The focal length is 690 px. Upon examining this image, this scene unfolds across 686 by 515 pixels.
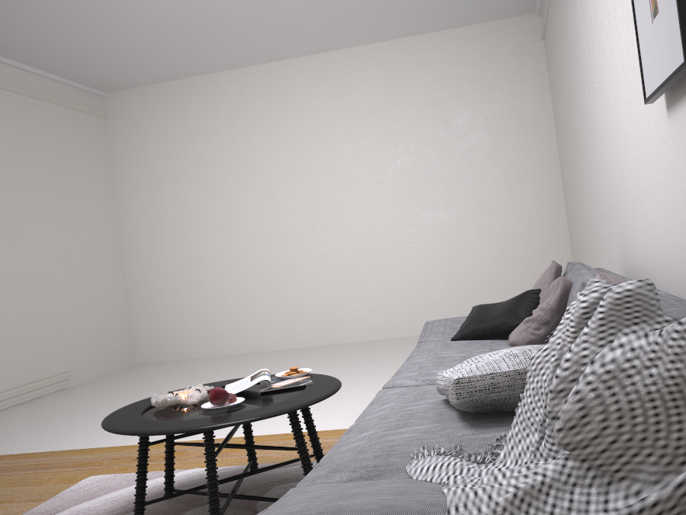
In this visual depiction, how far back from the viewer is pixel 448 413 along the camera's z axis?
6.61 ft

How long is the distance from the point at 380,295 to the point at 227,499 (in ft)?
16.3

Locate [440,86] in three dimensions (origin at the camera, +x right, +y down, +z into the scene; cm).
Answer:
(104, -183, 728)

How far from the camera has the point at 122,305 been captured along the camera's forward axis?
26.7 ft

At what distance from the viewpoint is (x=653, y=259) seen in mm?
2885

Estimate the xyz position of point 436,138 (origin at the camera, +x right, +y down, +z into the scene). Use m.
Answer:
(1.00, -1.27, 7.31)

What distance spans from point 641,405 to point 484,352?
1.91 meters

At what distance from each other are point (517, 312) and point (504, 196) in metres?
4.06

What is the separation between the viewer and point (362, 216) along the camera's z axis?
753 cm

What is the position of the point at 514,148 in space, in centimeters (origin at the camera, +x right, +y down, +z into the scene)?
(180, -114, 712)

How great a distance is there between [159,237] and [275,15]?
3.09m

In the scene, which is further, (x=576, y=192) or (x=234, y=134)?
(x=234, y=134)

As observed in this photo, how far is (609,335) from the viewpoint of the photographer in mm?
1292

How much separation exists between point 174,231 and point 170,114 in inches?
53.1

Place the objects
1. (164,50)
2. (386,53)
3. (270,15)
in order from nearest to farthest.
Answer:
(270,15) → (164,50) → (386,53)

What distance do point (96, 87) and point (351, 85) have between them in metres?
2.93

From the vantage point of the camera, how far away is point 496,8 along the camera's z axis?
265 inches

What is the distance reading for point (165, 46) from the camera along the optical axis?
22.4 ft

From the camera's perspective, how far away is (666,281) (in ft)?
8.80

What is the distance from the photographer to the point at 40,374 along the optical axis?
667 centimetres

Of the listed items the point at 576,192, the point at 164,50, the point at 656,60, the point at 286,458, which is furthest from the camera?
the point at 164,50

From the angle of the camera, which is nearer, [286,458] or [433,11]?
[286,458]
